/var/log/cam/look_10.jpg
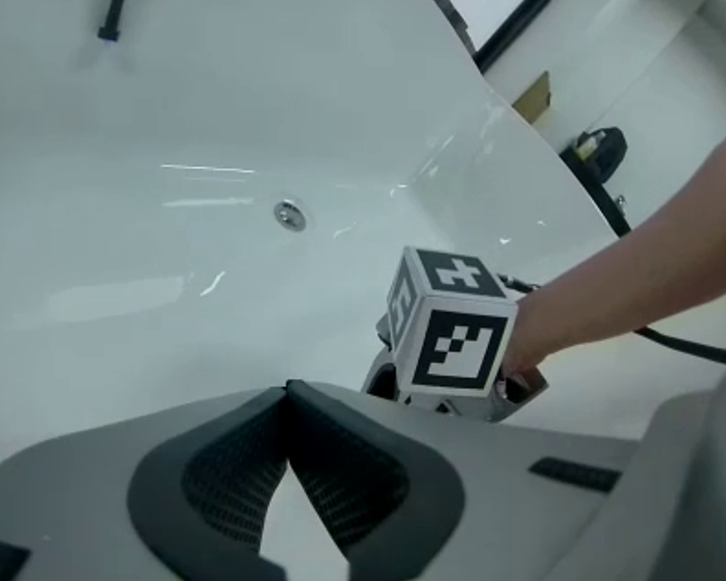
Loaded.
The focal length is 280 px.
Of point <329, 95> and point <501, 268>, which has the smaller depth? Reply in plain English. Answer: Comparing how far point <329, 95> and point <501, 268> are from the camera, the nearer is point <329, 95>.
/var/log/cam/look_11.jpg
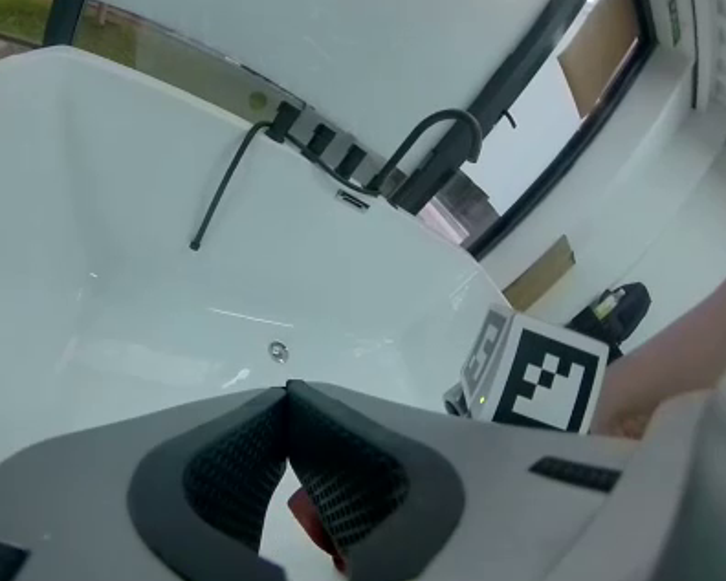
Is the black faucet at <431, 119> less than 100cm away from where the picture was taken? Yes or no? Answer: Yes.
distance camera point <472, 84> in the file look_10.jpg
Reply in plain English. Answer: The depth of point <472, 84> in the file look_10.jpg is 70.5cm.
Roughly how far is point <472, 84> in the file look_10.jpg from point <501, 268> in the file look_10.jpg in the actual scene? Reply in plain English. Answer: The real-world distance between point <472, 84> in the file look_10.jpg and point <501, 268> in the file look_10.jpg is approximately 56.8cm.
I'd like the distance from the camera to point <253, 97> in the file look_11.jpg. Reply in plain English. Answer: From the lens, point <253, 97> in the file look_11.jpg is about 75.2cm away.
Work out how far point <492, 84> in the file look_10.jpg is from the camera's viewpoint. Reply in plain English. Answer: The camera is separated from point <492, 84> in the file look_10.jpg by 143.4cm.
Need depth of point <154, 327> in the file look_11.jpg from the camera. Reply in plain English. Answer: Measured from the camera, point <154, 327> in the file look_11.jpg is 49.5cm away.
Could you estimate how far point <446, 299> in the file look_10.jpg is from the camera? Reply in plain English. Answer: From the lens, point <446, 299> in the file look_10.jpg is about 17.2cm away.
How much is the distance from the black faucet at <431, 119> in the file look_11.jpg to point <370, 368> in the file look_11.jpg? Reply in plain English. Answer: The black faucet at <431, 119> in the file look_11.jpg and point <370, 368> in the file look_11.jpg are 76.4cm apart.
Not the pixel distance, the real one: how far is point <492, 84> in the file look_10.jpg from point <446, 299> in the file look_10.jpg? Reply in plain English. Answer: The straight-line distance between point <492, 84> in the file look_10.jpg and point <446, 299> in the file look_10.jpg is 191.5cm.
